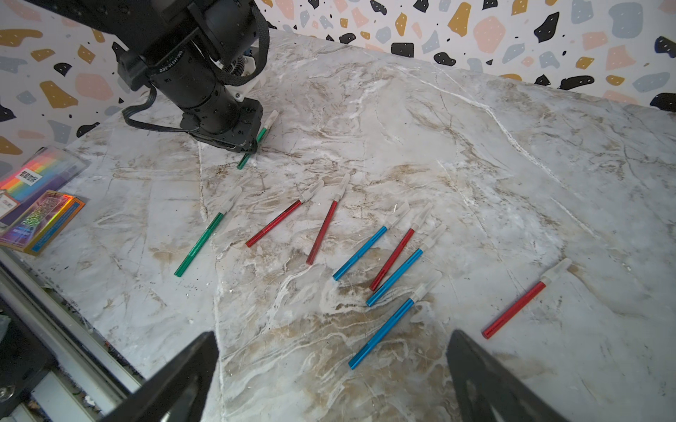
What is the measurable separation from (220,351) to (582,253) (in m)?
0.444

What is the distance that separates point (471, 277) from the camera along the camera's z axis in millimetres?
286

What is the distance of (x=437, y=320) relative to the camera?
26.3 centimetres

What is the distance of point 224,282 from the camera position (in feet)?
0.986

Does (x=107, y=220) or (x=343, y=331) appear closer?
(x=343, y=331)

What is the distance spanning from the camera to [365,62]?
1.834ft

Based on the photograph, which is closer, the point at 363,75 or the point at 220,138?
the point at 220,138

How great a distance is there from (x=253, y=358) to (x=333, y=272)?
4.86 inches

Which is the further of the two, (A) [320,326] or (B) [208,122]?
(B) [208,122]

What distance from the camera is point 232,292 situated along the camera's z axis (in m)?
0.293

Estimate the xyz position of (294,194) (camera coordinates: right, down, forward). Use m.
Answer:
(-0.060, -0.022, 0.366)

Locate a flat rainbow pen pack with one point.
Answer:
(39, 173)

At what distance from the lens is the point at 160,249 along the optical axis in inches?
13.04

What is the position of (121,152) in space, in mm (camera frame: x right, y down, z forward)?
(-396, -101, 444)

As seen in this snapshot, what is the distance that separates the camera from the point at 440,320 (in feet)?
0.861

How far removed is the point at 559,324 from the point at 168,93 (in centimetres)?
47.3

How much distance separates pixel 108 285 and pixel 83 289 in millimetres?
34

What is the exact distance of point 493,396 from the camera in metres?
0.070
